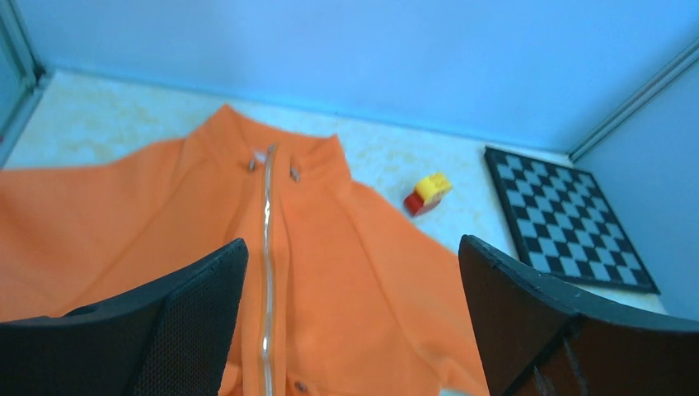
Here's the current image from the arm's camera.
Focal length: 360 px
Given pixel (138, 366) and the zipper at (265, 247), return the one farther from the camera.
zipper at (265, 247)
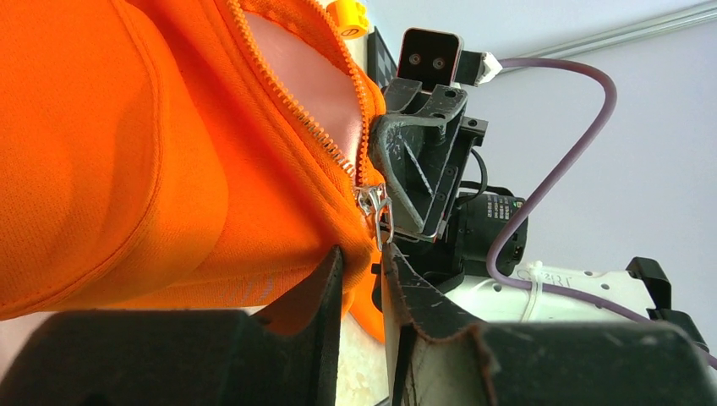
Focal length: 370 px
Given pixel (496, 255) and pixel (690, 348), return the one farther from the camera.
pixel (496, 255)
